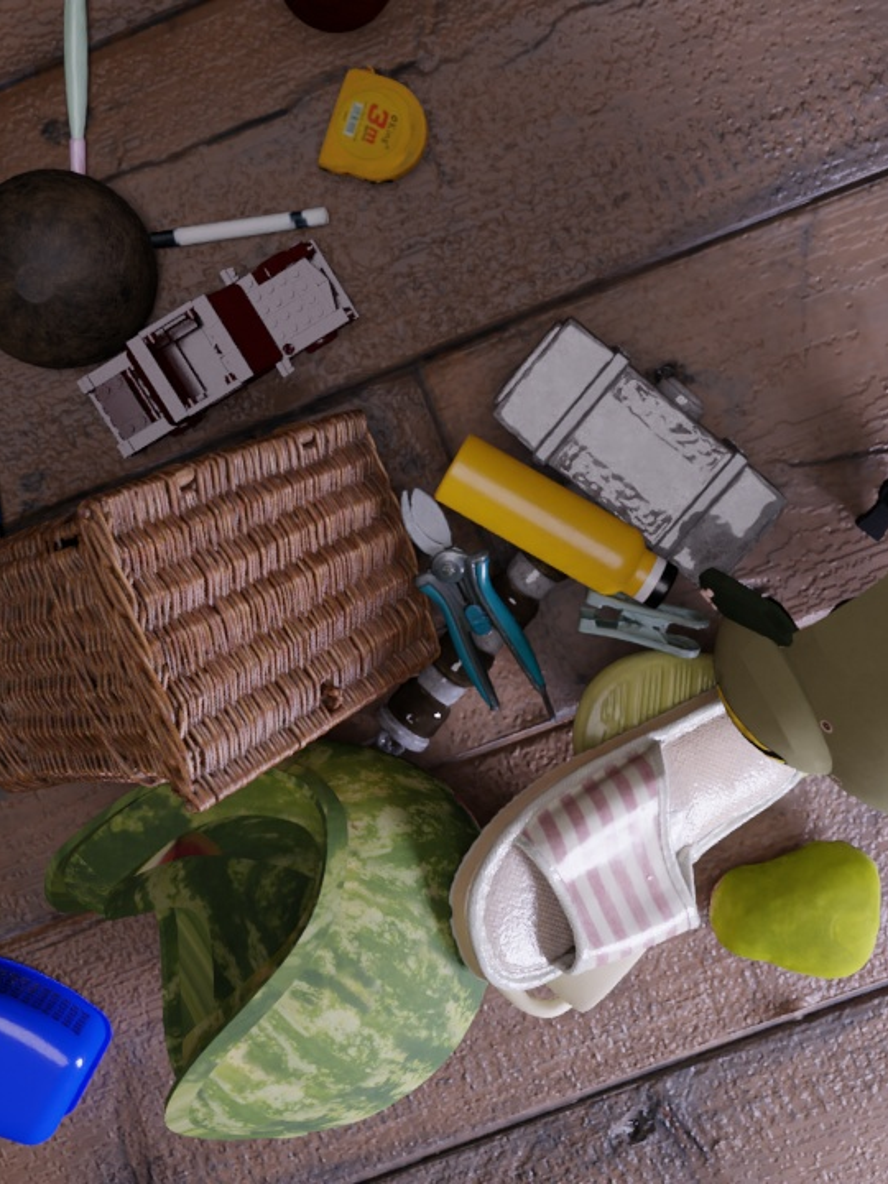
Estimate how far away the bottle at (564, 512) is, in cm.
86.9
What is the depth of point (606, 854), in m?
0.833
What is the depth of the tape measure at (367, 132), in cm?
91.8
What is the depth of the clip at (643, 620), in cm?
89.4
